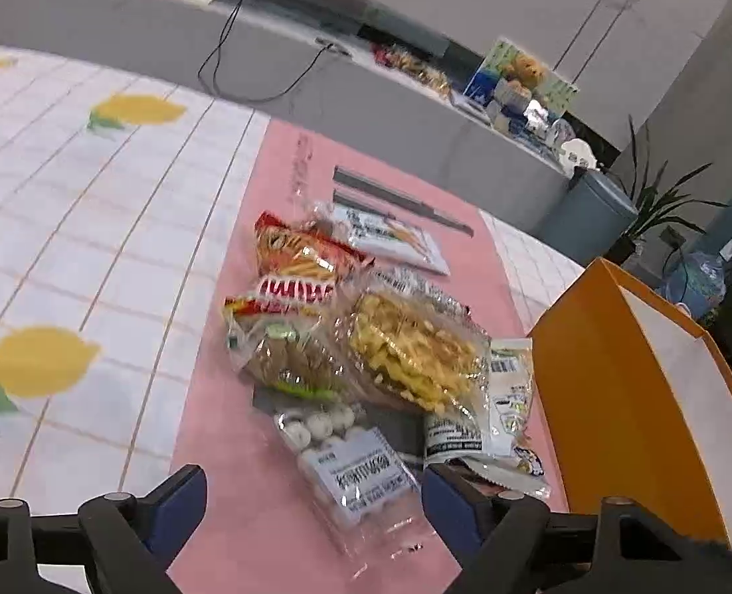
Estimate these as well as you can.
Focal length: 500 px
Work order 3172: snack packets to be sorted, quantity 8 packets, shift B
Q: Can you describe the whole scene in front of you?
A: Several packaged snacks are piled together in front of a two-fingered black gripper, with an open orange box to the right. Behind them are a grey ledge with assorted items on it, a bin and a spiky-leaved plant.
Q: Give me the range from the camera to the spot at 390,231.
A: about 47.0cm
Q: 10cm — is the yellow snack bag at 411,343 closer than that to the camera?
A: no
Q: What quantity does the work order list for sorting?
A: 8 packets
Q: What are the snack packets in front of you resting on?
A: A pink mat on a lemon-patterned cloth
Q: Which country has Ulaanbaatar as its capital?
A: Mongolia
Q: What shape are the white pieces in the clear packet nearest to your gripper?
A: Round, like small balls
